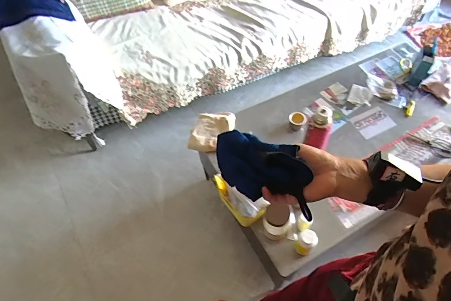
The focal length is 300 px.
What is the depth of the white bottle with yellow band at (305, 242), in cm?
100.1
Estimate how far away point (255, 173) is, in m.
0.41
